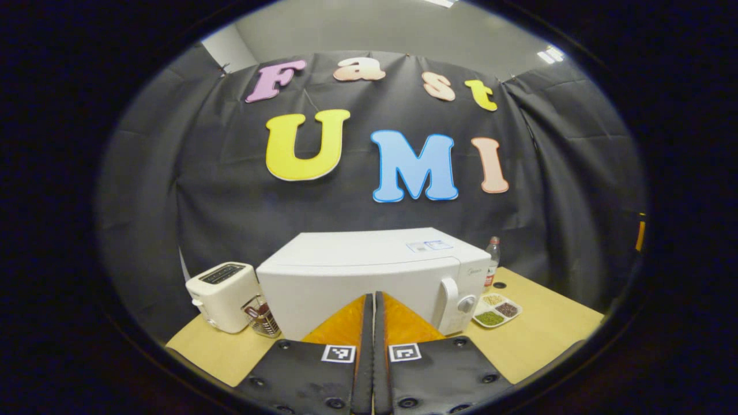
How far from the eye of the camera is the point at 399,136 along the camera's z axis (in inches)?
27.69

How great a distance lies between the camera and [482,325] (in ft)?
1.124

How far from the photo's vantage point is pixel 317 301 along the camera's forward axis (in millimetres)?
266

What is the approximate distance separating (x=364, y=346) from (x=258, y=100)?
3.287 ft

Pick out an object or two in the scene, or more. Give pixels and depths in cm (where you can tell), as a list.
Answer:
- cream toaster (222,297)
- boxy white microwave oven (369,276): 26.9 cm

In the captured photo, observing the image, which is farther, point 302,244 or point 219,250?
point 219,250

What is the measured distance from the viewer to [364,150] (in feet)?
2.233

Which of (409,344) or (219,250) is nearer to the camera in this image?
(409,344)

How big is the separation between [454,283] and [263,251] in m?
0.648

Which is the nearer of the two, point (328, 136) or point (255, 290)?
point (255, 290)

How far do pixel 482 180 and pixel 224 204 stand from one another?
1122mm

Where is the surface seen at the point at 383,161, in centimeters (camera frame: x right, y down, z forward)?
(5.5, -21.4, 69.5)

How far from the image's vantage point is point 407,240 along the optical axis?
1.428 feet

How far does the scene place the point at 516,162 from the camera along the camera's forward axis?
0.767 meters

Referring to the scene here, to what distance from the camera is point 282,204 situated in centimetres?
62.0

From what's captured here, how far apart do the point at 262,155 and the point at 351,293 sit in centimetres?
63.2

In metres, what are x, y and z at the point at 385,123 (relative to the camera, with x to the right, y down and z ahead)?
(0.068, -0.410, 0.693)

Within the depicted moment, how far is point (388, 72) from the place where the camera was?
68.4cm
